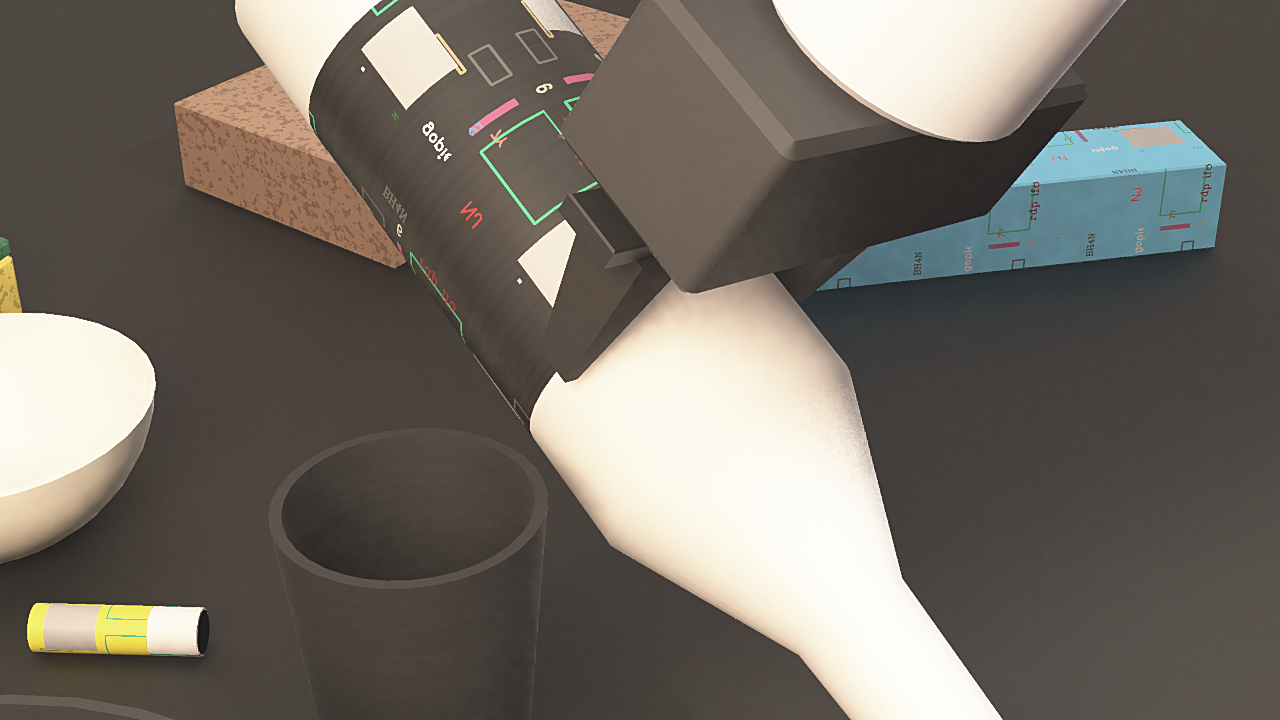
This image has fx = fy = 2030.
**quick q: the battery at [118, 629] under 880 mm from the cam? Answer yes or no.**
Yes.

**How far into the scene is the surface at [796, 33], counting from the camera?**
About 433 mm.

**Not the pixel distance, the real one: how far is the surface at [75, 517] from the battery at [118, 629]?**
About 47 mm.

**Could you estimate how far the surface at [794, 69] is from the camera?**
About 430 mm.

**For the surface at [555, 486] and the surface at [640, 486], whose distance to the camera is larger?**
The surface at [555, 486].

**Estimate the camera's range to the surface at [1036, 177].**
About 773 mm.

**What's the z-distance of the surface at [75, 517] from the camera?**
About 613 mm.

**So is the surface at [366, 658] further from the camera than 300 mm, would you say? Answer yes or no.**
Yes.

